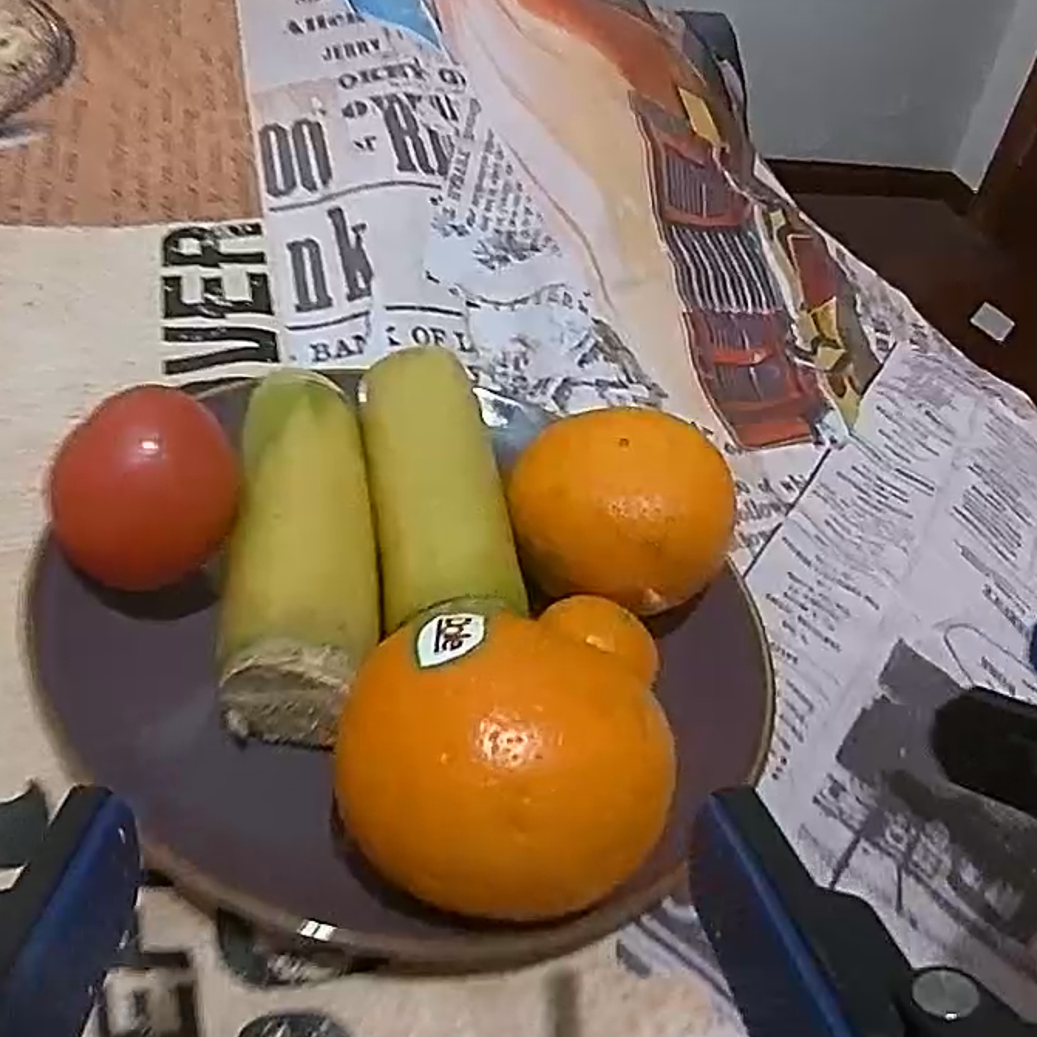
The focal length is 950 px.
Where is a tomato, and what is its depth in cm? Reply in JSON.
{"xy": [142, 486], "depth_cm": 21.2}
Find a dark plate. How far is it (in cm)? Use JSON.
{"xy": [170, 765], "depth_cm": 19.9}
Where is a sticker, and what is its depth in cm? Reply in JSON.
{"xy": [442, 640], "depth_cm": 17.1}
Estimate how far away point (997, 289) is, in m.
1.680
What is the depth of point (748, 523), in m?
0.292
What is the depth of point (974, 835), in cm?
23.0
